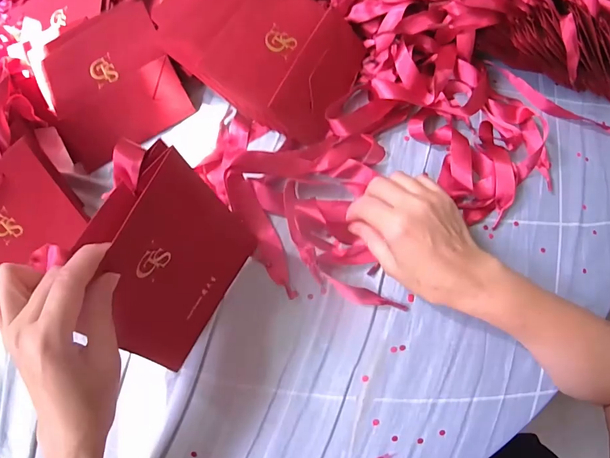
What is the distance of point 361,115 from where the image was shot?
1.278ft

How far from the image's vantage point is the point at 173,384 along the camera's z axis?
1.048 ft

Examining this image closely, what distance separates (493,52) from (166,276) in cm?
40.7

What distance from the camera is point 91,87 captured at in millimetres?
373

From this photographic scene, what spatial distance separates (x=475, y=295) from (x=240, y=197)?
214mm

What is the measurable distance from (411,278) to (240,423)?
182 mm

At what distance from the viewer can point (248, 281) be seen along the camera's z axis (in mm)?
349

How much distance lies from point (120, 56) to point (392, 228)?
0.326 metres

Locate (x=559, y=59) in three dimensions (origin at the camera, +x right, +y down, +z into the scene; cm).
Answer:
(28.8, -18.5, 36.5)

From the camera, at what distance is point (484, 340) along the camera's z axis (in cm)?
31.9

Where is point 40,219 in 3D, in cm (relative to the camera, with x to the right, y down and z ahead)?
(-24.7, -0.1, 32.1)

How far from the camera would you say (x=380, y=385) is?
31.3 cm

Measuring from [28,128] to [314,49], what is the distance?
0.312 meters

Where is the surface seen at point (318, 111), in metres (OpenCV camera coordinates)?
(0.013, -0.113, 0.382)

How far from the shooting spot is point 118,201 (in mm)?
244

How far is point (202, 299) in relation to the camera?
327 mm

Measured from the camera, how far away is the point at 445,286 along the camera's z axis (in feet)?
0.933

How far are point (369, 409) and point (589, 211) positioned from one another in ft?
0.984
